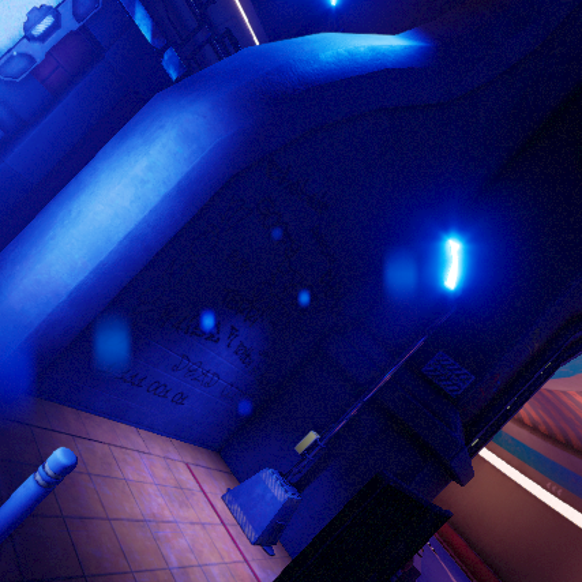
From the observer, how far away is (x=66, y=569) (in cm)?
397

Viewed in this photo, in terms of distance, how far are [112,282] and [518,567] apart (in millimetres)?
36721

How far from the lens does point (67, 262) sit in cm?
503

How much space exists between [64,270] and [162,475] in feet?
12.8

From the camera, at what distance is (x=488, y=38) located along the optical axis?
7.80 m

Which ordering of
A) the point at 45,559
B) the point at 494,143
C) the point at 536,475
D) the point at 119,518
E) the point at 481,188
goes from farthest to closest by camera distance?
the point at 536,475, the point at 481,188, the point at 494,143, the point at 119,518, the point at 45,559

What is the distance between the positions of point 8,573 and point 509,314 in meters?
9.45

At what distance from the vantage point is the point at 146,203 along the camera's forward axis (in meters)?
5.16

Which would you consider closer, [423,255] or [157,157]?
[157,157]

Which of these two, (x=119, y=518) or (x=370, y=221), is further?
(x=370, y=221)

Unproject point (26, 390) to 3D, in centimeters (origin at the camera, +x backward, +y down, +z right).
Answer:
(-576, 138, -368)

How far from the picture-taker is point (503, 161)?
36.2 ft

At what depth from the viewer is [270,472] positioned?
8.21 metres

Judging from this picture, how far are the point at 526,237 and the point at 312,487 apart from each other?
7.22 m

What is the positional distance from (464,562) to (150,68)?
1544 inches

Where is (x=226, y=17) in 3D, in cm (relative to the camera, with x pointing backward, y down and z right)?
(-1179, -725, -175)

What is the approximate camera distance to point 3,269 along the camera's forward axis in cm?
525

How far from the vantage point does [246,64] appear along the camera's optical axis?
581cm

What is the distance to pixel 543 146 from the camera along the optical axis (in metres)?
11.1

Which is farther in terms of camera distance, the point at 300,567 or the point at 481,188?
the point at 481,188

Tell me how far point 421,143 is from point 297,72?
12.0 ft

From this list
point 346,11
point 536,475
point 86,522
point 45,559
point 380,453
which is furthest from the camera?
point 536,475

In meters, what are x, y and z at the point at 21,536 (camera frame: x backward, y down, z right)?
(-3.86, 2.32, -2.55)
